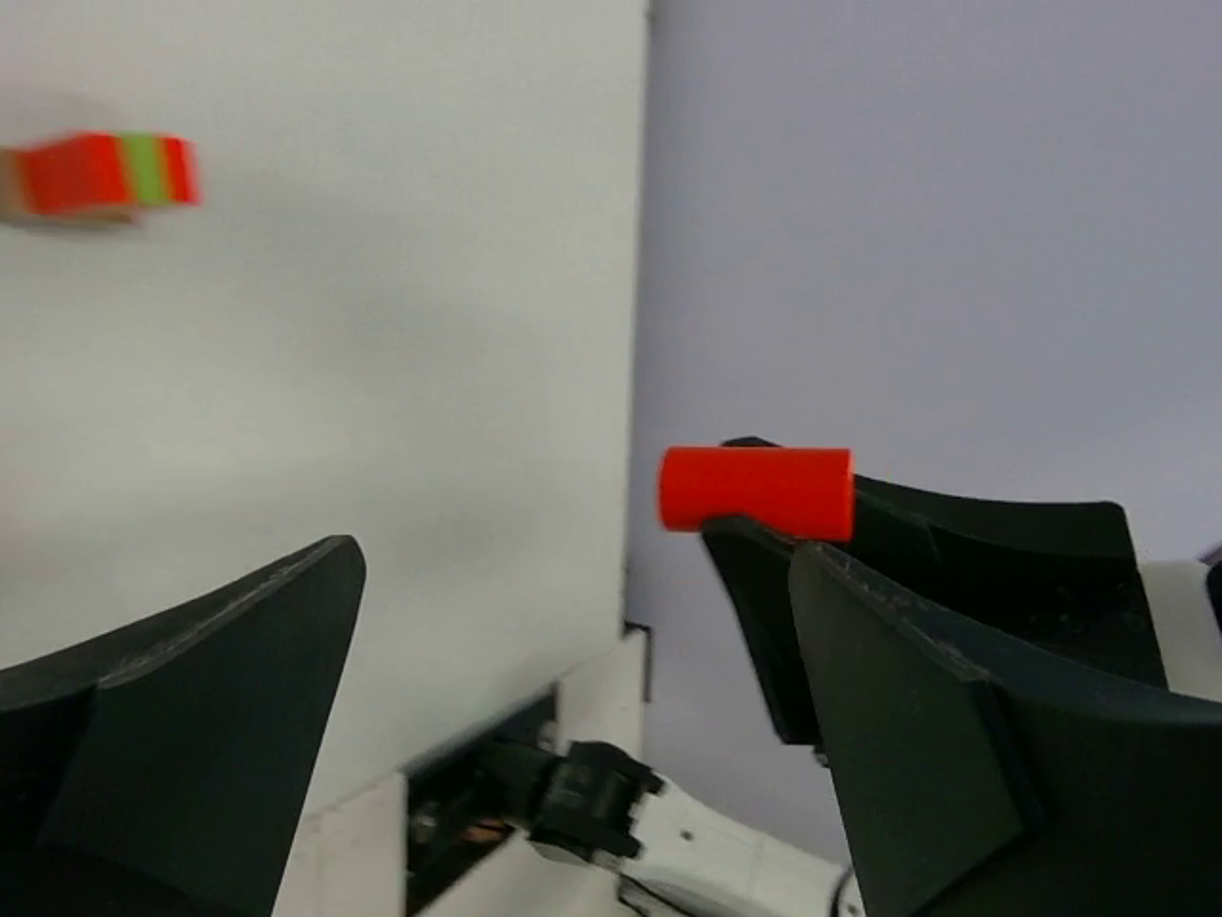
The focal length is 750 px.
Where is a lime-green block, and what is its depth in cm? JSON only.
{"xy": [142, 148], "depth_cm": 27.3}
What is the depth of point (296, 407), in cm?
44.2
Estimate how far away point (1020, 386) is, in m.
0.661
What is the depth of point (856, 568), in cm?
12.4
